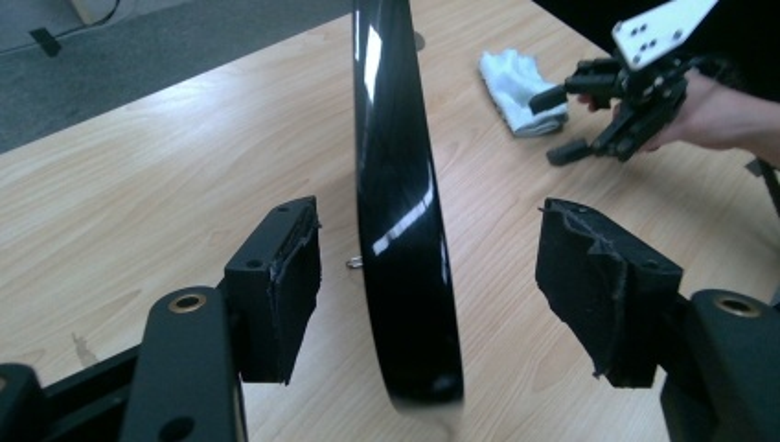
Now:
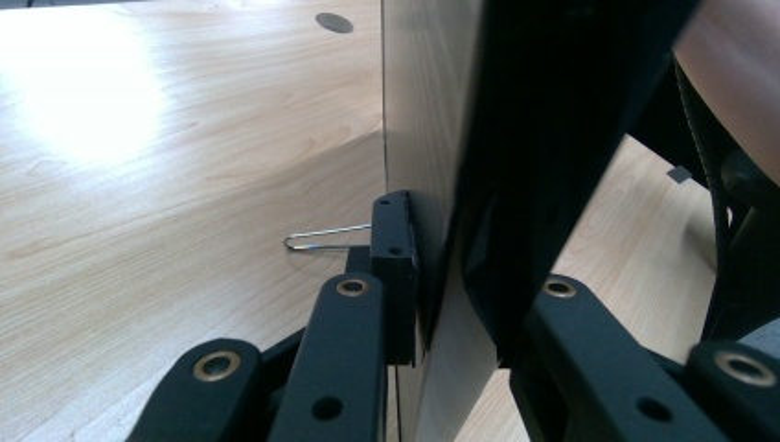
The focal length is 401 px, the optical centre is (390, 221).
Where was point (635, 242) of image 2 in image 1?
[695, 252]
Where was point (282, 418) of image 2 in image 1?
on the gripper
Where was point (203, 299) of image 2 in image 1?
[337, 336]
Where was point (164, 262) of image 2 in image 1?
hidden
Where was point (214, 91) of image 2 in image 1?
[316, 143]
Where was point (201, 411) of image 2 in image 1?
on the gripper
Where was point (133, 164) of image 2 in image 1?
hidden
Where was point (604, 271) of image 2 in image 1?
hidden
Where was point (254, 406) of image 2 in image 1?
on the gripper
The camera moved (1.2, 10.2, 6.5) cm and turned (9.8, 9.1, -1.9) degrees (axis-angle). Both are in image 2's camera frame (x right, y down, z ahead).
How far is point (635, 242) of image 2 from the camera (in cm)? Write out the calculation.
Match in image 1: (695, 252)
Lens distortion: small
Corrected for the turn = (695, 252) rotated by (-9.8, -9.1, 1.9) degrees = (609, 325)
Disparity in y = 325 - 242 = 83 px
Pixels from centre = 325 - 221 = 104 px
Depth = (focal length · move down - pixels from centre · move ahead) / disparity = (401 · 10.2 - 104 · 6.5) / 83 = (4090.2 - 676) / 83 = 3414.2 / 83 = 41.1 cm
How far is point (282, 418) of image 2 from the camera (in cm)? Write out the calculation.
Match in image 1: it moves with the camera, so can't triangulate
Depth ≈ 4.9 cm
